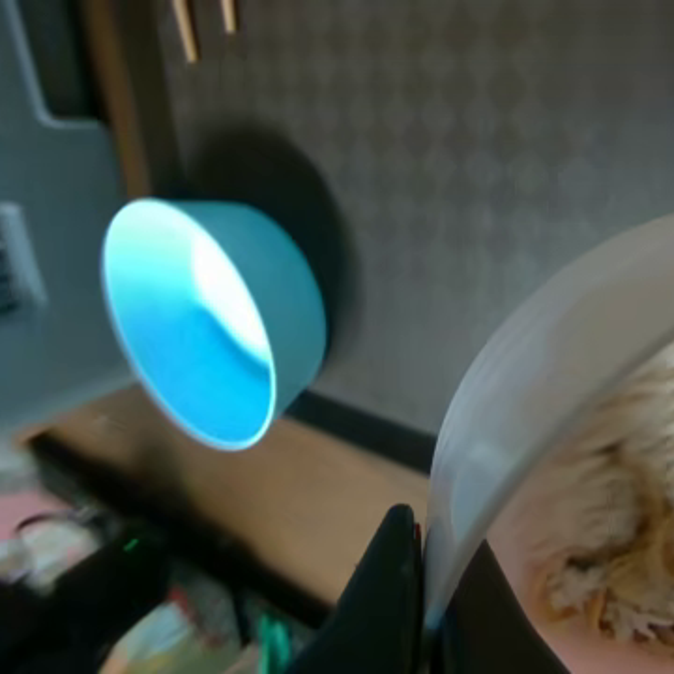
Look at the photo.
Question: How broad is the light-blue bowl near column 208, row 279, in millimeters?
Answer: The light-blue bowl near column 208, row 279: about 115 millimeters.

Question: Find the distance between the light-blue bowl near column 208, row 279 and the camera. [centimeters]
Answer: Close to 32.3 centimeters.

